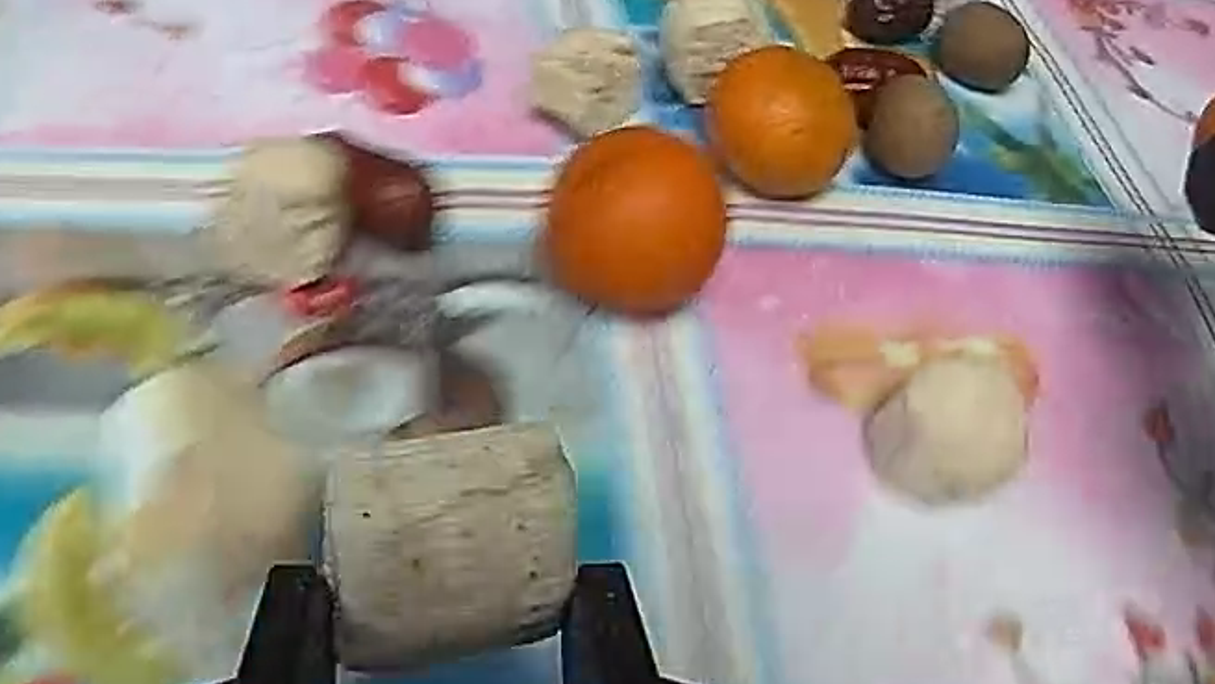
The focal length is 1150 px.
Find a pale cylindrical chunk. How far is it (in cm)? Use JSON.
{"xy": [454, 540], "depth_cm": 12.1}
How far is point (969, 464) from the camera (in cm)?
17.0
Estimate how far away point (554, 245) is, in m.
0.193
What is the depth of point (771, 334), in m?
0.200
